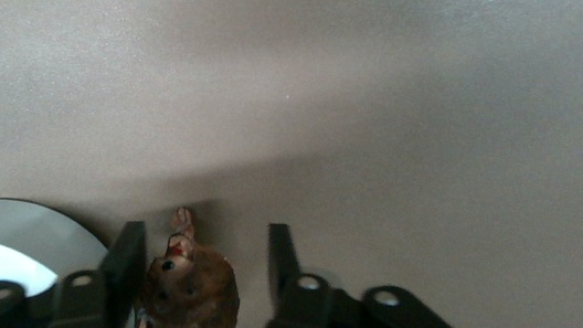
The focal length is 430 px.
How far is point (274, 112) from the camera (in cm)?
18.8
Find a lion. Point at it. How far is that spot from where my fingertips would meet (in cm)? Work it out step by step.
Where the fingertips would meet: at (206, 263), depth ≈ 16.4 cm
Lion: at (192, 303), depth ≈ 13.6 cm
Forward = object depth - fingertip depth = 13.6 - 16.4 = -2.8 cm
Right of the fingertips ≈ -0.3 cm
Down from the fingertips ≈ 0.2 cm
Straight-line distance = √(forward² + right² + down²) = √((-2.8)² + (-0.3)² + 0.2²) = 2.8 cm
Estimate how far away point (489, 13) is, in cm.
18.2
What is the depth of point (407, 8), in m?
0.181
